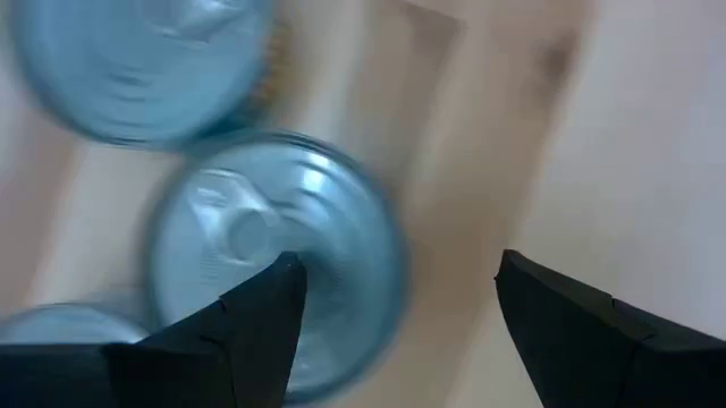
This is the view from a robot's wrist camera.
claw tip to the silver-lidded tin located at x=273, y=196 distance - 4.5 centimeters
